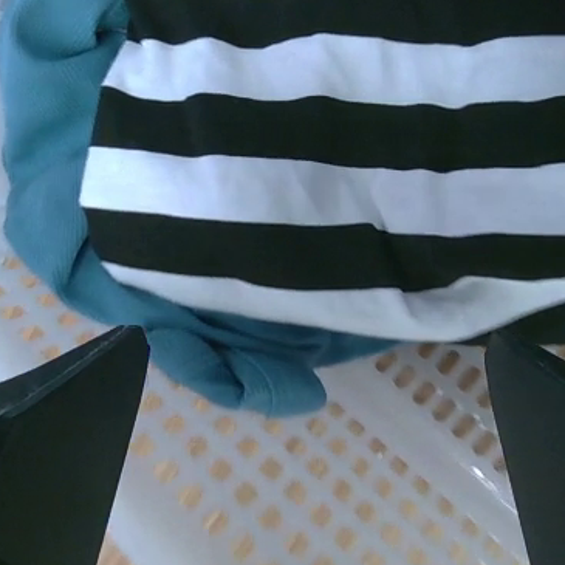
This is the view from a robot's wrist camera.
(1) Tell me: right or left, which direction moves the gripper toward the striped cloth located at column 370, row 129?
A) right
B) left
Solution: A
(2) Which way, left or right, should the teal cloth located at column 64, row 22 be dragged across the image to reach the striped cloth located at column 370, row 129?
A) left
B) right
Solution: B
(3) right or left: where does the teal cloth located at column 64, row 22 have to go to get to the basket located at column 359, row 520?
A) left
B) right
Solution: B
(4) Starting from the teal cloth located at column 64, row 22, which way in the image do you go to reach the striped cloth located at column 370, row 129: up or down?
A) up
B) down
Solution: B
